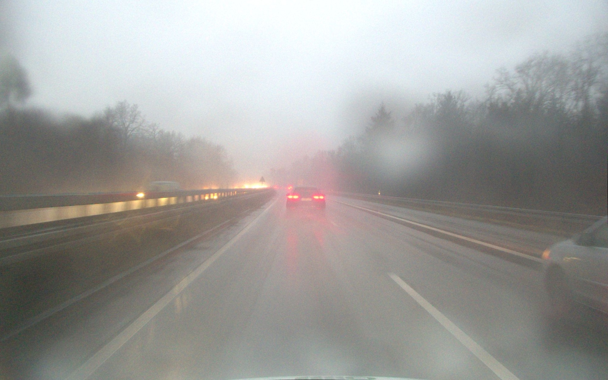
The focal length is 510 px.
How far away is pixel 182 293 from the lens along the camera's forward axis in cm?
769

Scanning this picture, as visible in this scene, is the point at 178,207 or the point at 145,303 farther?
the point at 178,207

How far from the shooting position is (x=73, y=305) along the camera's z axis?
629 cm

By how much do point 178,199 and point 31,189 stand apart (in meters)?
9.33

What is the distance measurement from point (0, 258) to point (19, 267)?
91 cm

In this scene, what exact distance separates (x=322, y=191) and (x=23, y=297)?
17.2 m

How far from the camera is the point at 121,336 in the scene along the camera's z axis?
17.6 feet

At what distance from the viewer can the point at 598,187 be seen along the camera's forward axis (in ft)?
123

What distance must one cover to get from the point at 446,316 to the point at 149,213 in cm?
896

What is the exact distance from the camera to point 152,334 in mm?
5514

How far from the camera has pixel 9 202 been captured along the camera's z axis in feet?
22.4

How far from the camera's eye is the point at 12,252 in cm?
628

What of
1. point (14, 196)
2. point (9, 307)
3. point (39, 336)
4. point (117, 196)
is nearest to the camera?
point (39, 336)

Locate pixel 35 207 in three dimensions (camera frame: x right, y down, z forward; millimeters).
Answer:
(-3851, 279, 7198)

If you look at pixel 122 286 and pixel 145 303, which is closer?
pixel 145 303

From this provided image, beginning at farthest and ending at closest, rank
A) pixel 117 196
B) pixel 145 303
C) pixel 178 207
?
pixel 178 207
pixel 117 196
pixel 145 303

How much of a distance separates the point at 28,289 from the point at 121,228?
3.59 m

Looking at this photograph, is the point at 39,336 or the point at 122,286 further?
the point at 122,286

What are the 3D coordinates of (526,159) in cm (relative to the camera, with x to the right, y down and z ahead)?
(3099, -372, 7274)

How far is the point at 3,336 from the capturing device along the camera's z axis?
4.77 m

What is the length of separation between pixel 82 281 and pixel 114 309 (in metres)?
0.97

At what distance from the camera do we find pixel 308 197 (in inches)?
892

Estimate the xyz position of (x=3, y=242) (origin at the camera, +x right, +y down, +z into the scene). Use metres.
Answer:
(-4.05, 0.70, 6.76)
